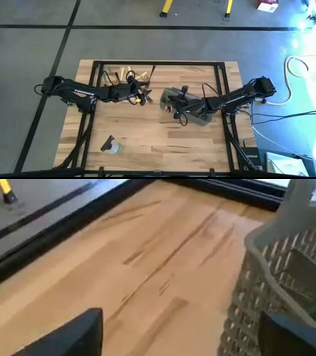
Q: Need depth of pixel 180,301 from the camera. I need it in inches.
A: 15.3
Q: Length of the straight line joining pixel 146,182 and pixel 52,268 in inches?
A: 11.5
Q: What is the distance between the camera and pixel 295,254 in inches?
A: 9.5
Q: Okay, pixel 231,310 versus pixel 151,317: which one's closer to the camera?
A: pixel 231,310
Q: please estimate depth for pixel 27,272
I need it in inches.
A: 16.1
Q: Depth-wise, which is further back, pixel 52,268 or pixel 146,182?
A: pixel 146,182
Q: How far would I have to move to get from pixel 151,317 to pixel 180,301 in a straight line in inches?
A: 1.8
